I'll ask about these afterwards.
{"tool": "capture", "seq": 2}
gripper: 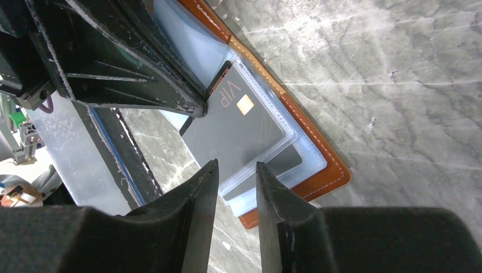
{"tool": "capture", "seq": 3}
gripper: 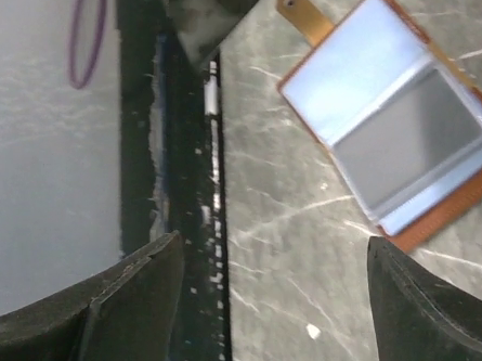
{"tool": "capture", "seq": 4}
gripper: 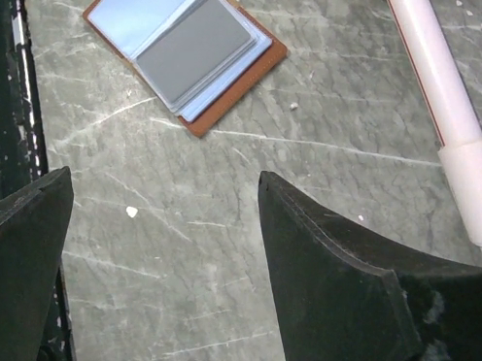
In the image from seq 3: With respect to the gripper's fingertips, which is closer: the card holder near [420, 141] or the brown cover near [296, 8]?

card holder

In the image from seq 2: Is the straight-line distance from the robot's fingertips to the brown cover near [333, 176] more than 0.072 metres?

no

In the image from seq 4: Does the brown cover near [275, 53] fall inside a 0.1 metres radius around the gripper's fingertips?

no

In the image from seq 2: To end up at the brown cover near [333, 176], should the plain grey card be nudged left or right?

right

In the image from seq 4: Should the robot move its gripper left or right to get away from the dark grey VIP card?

left

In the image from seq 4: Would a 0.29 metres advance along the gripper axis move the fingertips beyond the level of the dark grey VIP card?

yes

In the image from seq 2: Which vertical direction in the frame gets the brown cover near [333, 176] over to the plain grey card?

up

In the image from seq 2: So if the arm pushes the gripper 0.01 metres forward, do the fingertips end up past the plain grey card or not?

no

